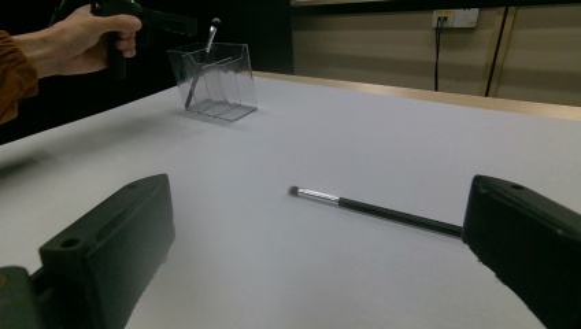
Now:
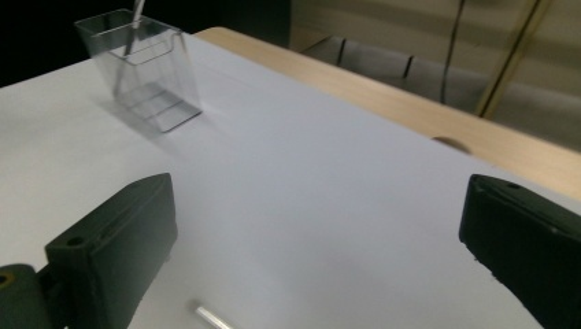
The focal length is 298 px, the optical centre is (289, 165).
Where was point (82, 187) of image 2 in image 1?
[182, 152]
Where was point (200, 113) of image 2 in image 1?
[256, 109]
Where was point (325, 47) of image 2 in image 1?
hidden
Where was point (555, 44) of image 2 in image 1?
[523, 71]
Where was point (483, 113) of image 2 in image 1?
hidden
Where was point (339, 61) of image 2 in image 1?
hidden
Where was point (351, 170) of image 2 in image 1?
[382, 123]
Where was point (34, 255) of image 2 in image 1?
hidden
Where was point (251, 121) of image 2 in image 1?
[297, 109]
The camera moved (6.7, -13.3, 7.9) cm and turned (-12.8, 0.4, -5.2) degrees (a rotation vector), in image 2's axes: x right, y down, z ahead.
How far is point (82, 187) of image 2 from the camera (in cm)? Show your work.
In image 1: (182, 152)
Lens distortion: small
Without the rotation = (182, 152) rotated by (12.8, -0.4, 5.2) degrees = (180, 73)
Parallax in y = 73 - 187 = -114 px
Pixels from centre = 73 - 165 = -92 px
Depth = (focal length * move down - pixels from centre * move ahead) / parallax = (298 * (-13.3) - (-92) * 7.9) / (-114) = (-3963.4 - (-726.8)) / (-114) = -3236.6 / (-114) = 28.4 cm
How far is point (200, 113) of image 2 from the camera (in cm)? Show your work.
In image 1: (256, 109)
Lens distortion: small
Without the rotation = (256, 109) rotated by (12.8, -0.4, 5.2) degrees = (260, 33)
Parallax in y = 33 - 113 = -80 px
Pixels from centre = 33 - 165 = -132 px
Depth = (focal length * move down - pixels from centre * move ahead) / parallax = (298 * (-13.3) - (-132) * 7.9) / (-80) = (-3963.4 - (-1042.8)) / (-80) = -2920.6 / (-80) = 36.5 cm
